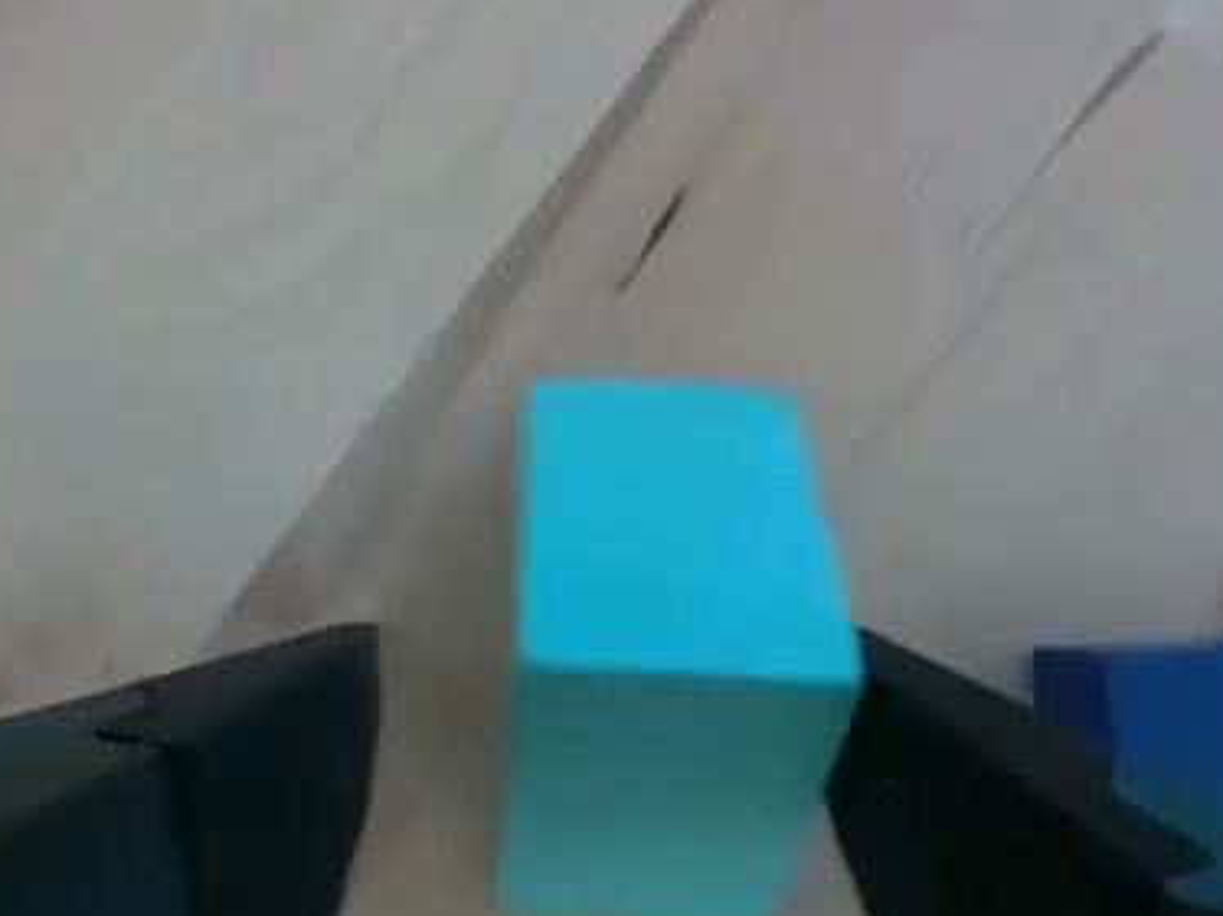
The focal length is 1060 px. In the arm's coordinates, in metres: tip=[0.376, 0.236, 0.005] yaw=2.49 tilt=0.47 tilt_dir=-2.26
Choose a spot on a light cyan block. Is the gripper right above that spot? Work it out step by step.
Light cyan block: at (691, 659)
Going straight down, the gripper lands at: (592, 673)
Error right in the image: about 0.005 m
Error up in the image: about 0.003 m
Image right, in the arm's axes = (cos(yaw), sin(yaw)) = (cos(2.49), sin(2.49)) = (-0.795, 0.606)
Image up, in the arm's axes = (-sin(yaw), cos(yaw)) = (-0.606, -0.795)
Move = error right * image right + error up * image up = 0.005 * (-0.795, 0.606) + 0.003 * (-0.606, -0.795) = (-0.006, 0.001) m
Goal = tip + move = (0.376, 0.236) + (-0.006, 0.001) = (0.370, 0.237) m
Distance to move = sqrt((-0.006)^2 + 0.001^2) = 0.006 m
Lined up (within 0.02 m)? 0.006 < 0.02, so yes
